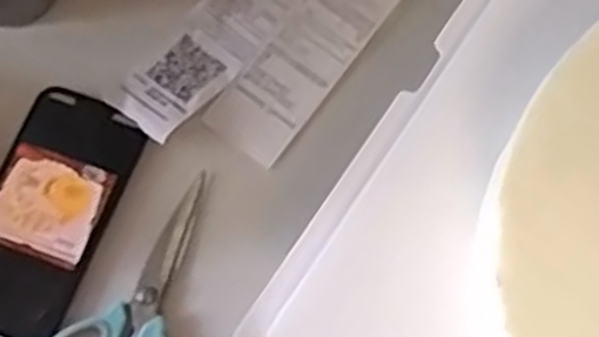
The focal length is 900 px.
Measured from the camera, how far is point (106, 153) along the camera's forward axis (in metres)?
0.59

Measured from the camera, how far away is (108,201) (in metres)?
0.58

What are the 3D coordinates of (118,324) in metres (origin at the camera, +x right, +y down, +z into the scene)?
(-0.105, 0.091, 0.565)

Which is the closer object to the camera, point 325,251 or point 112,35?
point 325,251

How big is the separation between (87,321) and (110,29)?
7.45 inches

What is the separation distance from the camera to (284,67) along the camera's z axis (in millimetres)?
593

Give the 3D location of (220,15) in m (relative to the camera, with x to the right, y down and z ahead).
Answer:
(-0.052, -0.102, 0.607)

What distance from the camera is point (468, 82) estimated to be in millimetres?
433

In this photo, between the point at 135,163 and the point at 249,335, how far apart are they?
0.20m

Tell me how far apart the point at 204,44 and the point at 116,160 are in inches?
3.64

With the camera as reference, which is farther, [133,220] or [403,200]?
[133,220]

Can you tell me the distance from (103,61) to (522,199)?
1.162ft

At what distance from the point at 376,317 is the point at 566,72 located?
0.15 meters

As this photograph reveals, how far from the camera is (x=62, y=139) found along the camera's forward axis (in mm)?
596

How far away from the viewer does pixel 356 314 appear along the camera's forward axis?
1.381 ft

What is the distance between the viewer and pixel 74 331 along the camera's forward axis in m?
0.57

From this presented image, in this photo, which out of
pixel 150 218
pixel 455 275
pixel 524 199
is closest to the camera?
pixel 524 199

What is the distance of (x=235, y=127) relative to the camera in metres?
0.59

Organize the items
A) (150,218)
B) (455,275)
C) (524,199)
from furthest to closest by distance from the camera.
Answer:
(150,218), (455,275), (524,199)

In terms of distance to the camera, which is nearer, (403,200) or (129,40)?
(403,200)

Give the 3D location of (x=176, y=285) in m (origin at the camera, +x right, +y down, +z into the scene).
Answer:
(-0.072, 0.070, 0.572)

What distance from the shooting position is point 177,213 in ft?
1.91

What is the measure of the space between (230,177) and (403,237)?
0.19 meters
